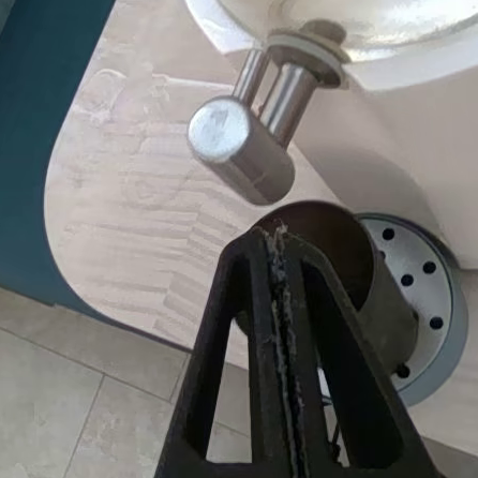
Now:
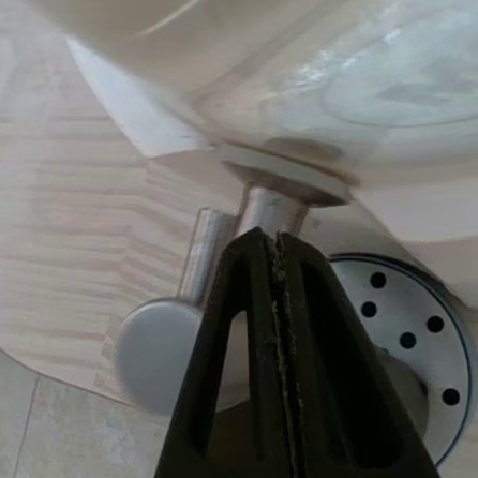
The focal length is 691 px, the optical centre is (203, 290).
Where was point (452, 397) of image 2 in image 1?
[437, 323]
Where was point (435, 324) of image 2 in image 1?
[430, 267]
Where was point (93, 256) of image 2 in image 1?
[167, 228]
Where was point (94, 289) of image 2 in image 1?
[164, 253]
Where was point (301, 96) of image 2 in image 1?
out of view
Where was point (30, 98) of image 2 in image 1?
[134, 106]
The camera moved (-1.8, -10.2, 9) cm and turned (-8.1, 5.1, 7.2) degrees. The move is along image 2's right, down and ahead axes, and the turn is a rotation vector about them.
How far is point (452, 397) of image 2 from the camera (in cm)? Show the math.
Same point in image 1: (437, 323)
Lens distortion: small
Without the rotation = (437, 323) rotated by (8.1, -5.1, -7.2) degrees = (368, 200)
Parallax in y = 200 - 397 = -197 px
Pixels from centre = 200 - 290 = -90 px
Depth = (focal length * move down - pixels from centre * move ahead) / parallax = (691 * (-10.2) - (-90) * 9) / (-197) = (-7048.2 - (-810)) / (-197) = -6238.2 / (-197) = 31.7 cm
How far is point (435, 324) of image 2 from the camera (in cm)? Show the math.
Same point in image 1: (430, 267)
Lens distortion: small
Without the rotation = (430, 267) rotated by (8.1, -5.1, -7.2) degrees = (356, 146)
Parallax in y = 146 - 324 = -178 px
Pixels from centre = 146 - 290 = -144 px
Depth = (focal length * move down - pixels from centre * move ahead) / parallax = (691 * (-10.2) - (-144) * 9) / (-178) = (-7048.2 - (-1296)) / (-178) = -5752.2 / (-178) = 32.3 cm
